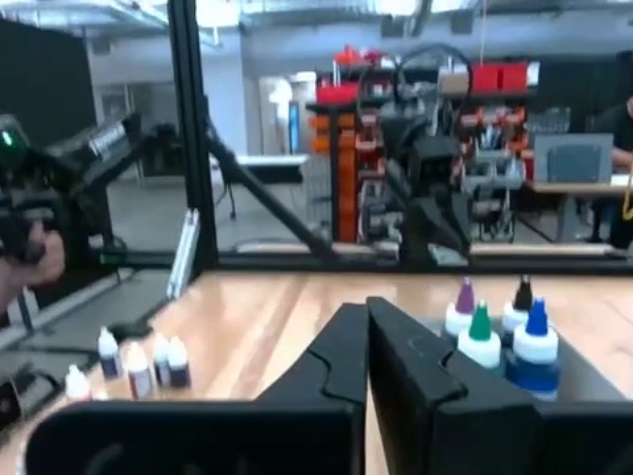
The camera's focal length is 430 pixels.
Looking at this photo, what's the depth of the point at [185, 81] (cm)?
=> Around 66.3 centimetres.
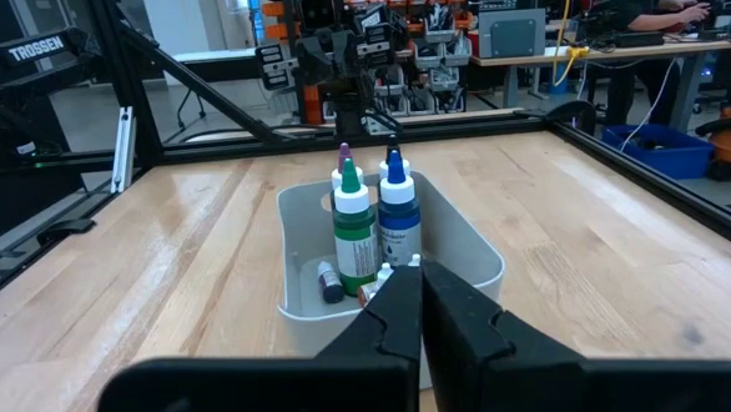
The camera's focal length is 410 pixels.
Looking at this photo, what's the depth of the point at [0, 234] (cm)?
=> Around 226.5 centimetres.
